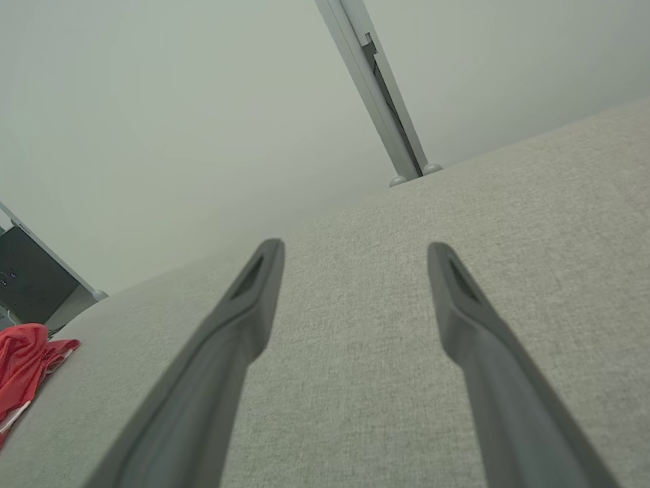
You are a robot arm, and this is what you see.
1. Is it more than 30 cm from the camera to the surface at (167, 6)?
Yes.
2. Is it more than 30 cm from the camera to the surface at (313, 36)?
Yes.
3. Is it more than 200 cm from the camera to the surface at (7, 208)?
No.
